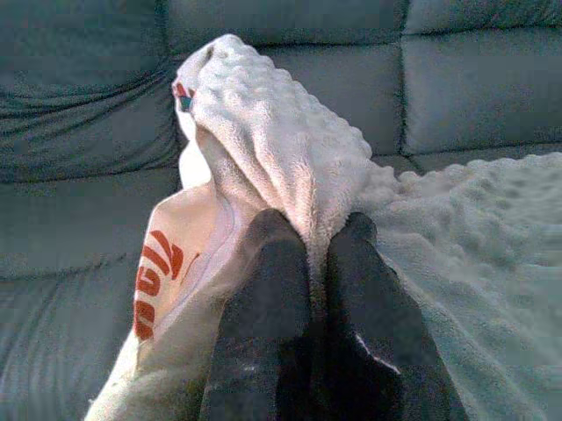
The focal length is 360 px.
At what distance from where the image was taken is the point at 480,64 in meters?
0.847

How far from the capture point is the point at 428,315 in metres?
0.084

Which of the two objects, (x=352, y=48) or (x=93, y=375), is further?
(x=352, y=48)

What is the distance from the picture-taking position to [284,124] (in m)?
0.127

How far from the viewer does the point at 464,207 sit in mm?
136

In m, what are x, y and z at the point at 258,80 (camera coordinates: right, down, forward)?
(-0.012, -0.061, 0.168)

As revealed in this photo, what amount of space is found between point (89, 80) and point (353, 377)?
0.849 meters

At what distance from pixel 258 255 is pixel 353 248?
2.0cm

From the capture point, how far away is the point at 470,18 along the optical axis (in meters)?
0.832

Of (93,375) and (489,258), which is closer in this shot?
(489,258)

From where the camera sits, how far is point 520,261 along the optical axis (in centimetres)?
11.9

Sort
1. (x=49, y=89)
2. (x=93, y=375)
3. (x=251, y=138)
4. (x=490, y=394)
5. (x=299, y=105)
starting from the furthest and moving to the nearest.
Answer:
(x=49, y=89), (x=93, y=375), (x=299, y=105), (x=251, y=138), (x=490, y=394)

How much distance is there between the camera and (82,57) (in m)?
0.714

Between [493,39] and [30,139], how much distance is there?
3.526 ft

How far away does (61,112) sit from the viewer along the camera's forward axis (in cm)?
74.3

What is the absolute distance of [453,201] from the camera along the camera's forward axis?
13.7cm

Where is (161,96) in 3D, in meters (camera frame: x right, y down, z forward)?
(-0.284, -0.263, 0.819)

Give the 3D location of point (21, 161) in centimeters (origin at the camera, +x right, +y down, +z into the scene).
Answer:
(-55.8, -10.3, 75.1)

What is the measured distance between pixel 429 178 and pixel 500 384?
96mm

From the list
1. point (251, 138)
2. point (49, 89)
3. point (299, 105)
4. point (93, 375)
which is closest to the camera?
point (251, 138)

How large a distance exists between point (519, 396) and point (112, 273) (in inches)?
23.28

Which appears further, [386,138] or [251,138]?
[386,138]

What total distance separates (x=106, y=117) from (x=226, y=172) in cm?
77.5
